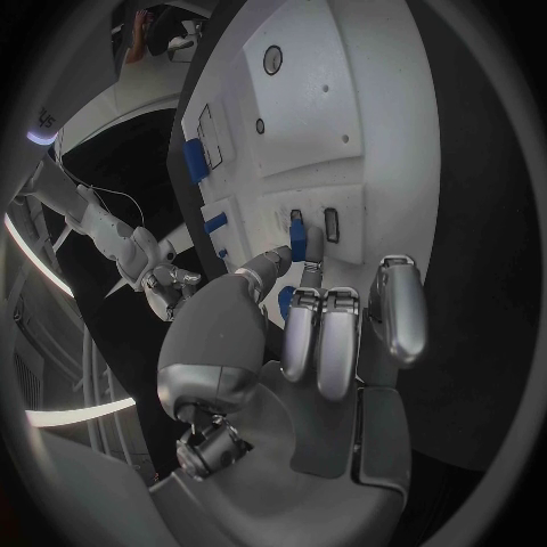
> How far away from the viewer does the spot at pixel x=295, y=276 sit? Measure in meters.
0.198 m
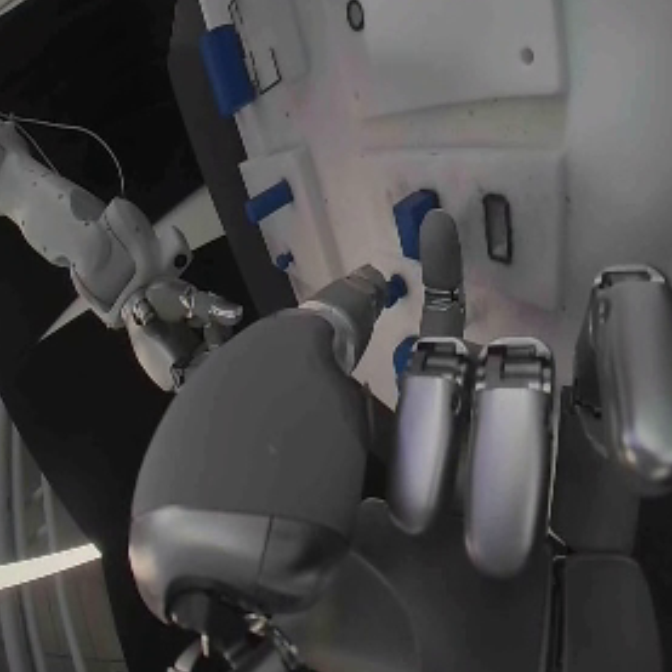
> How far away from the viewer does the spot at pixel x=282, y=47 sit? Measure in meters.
0.167 m
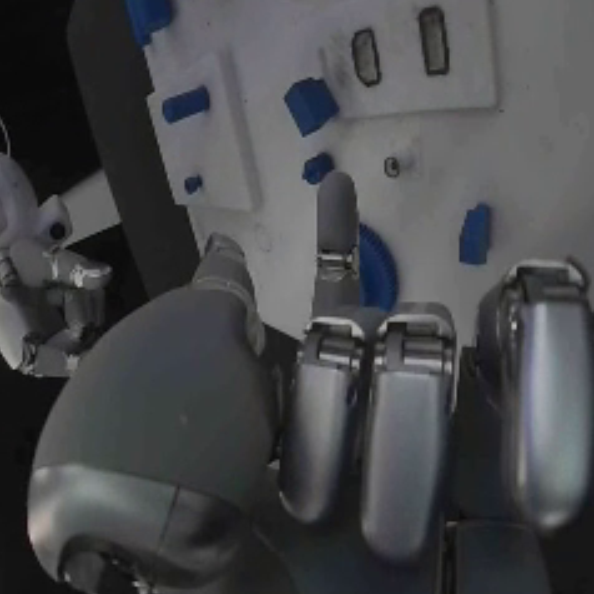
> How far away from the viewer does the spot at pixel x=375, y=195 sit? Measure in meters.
0.196 m
